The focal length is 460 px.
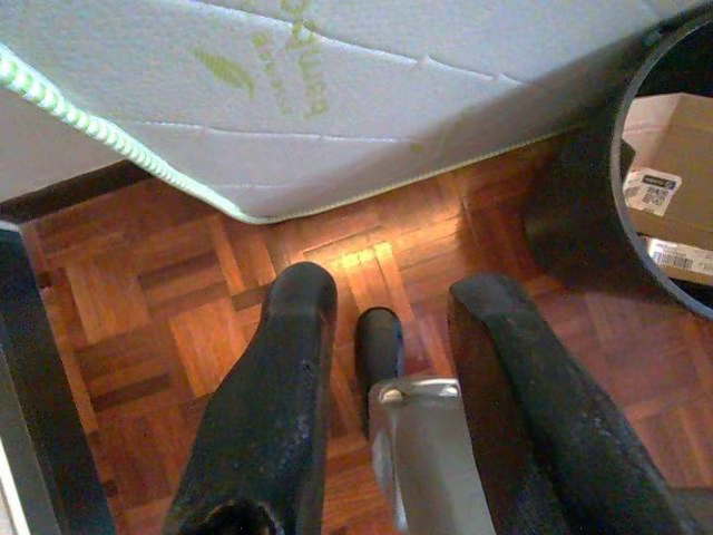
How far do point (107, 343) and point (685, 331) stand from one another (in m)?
0.843

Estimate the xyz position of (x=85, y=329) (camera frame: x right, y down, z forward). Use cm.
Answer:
(-40.8, 9.7, 66.5)

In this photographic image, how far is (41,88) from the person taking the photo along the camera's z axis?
20.5 cm

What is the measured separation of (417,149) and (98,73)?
35.5 cm

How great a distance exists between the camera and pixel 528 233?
2.124 feet

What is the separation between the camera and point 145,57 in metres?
0.208

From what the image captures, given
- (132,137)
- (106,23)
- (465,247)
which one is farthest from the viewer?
(465,247)

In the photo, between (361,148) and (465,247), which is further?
(465,247)

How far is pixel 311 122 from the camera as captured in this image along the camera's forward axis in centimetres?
33.6

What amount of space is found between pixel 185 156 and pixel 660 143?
486mm

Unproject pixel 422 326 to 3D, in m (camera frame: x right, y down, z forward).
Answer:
(0.090, 0.089, 0.656)

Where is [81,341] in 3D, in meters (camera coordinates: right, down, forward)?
(-0.413, 0.115, 0.664)

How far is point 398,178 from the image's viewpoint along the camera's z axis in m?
0.610

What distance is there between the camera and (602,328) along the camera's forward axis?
65.3cm

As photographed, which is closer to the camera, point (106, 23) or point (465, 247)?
point (106, 23)

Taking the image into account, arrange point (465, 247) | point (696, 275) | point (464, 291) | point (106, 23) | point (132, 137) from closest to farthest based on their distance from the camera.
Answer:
point (464, 291), point (106, 23), point (132, 137), point (696, 275), point (465, 247)

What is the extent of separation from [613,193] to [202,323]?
0.545 meters

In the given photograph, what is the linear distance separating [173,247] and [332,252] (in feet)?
0.769

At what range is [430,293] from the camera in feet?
2.155

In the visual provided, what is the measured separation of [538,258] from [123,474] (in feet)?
2.233

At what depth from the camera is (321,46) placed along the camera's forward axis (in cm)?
24.3

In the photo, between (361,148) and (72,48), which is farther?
(361,148)

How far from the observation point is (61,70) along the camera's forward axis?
0.654 ft
